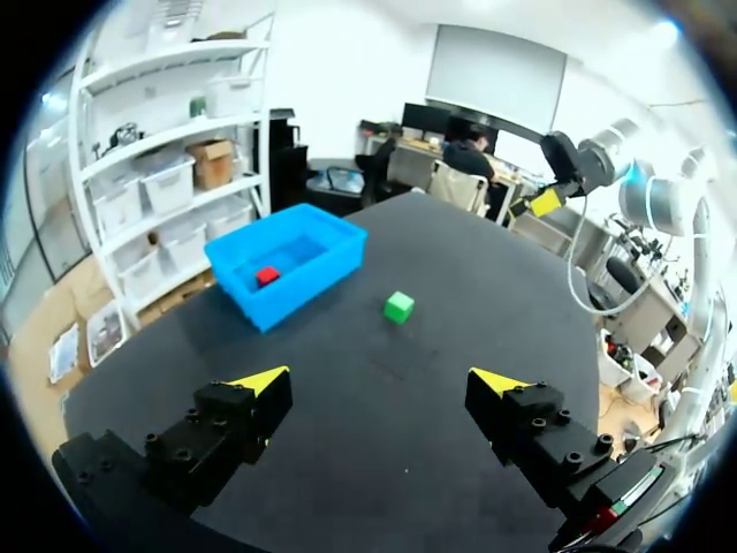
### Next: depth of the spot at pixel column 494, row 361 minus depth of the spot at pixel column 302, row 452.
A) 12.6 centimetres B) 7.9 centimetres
A

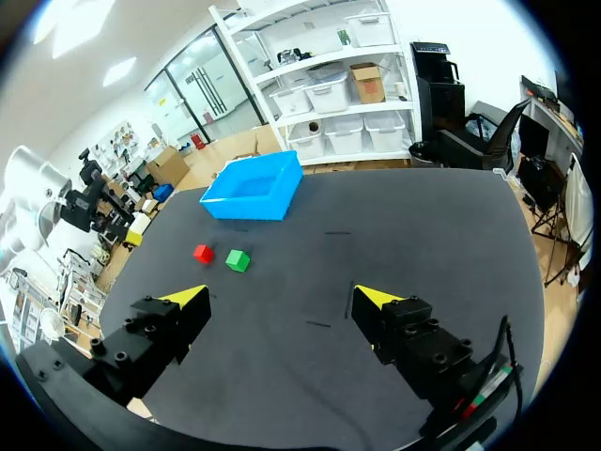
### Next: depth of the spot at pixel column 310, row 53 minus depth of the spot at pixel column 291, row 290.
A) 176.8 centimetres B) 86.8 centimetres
B

